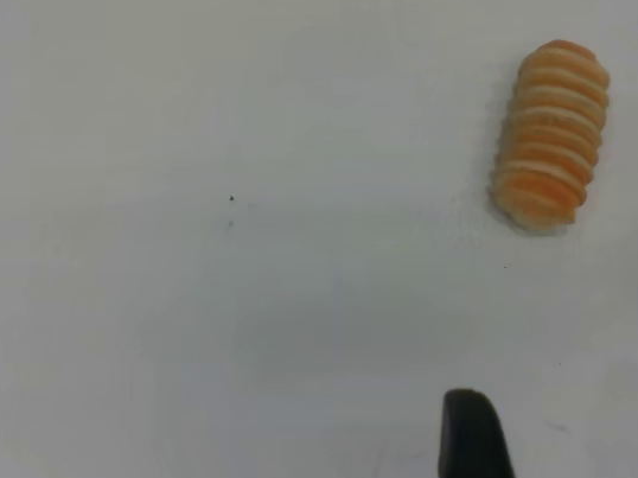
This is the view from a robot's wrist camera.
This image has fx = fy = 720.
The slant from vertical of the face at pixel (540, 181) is 71 degrees.
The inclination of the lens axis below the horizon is 60 degrees.
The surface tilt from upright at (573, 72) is 78 degrees.
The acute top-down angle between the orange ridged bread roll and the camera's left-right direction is 72 degrees.
